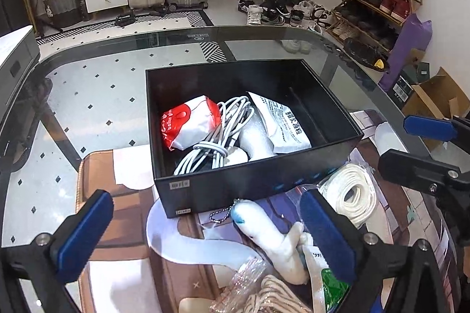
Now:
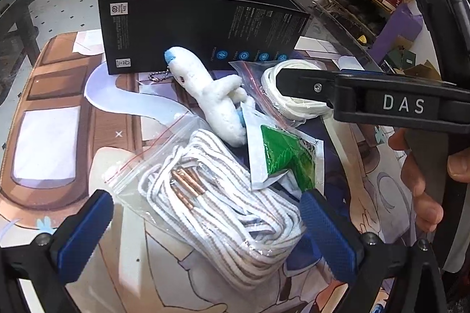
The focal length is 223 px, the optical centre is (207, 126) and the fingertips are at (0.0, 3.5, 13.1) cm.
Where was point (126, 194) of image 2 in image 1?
out of view
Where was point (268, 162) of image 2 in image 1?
[327, 302]
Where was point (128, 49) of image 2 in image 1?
[188, 203]
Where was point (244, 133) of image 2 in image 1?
[308, 278]
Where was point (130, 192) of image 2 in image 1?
out of view
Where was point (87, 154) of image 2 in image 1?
[171, 305]
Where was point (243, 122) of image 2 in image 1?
[306, 267]
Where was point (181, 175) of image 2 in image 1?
out of view
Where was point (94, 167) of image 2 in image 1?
out of view
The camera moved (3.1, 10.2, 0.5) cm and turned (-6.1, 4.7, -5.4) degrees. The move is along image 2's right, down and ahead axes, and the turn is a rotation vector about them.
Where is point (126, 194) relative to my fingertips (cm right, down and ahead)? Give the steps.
Match in image 1: out of view, so can't triangulate
Depth by eye ≈ 12.5 cm
Right of the camera ≈ -4.9 cm
Down from the camera ≈ 4.2 cm
Offset = (right, down, depth) - fingertips = (-4.9, 4.2, 12.5) - (0.0, 3.5, 13.1) = (-4.9, 0.7, -0.6) cm
Between the fingers? maybe
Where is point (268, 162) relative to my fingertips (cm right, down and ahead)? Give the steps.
Match in image 1: (327, 302)
Lens distortion: too large to triangulate
Depth by eye ≈ 11.8 cm
Right of the camera = (x - centre x) · depth / focal length = (268 - 207) · 11.8 / 223 = 3.2 cm
Down from the camera = (y - centre y) · depth / focal length = (162 - 126) · 11.8 / 223 = 1.9 cm
Offset = (right, down, depth) - fingertips = (3.2, 1.9, 11.8) - (0.0, 3.5, 13.1) = (3.2, -1.6, -1.3) cm
Between the fingers? no
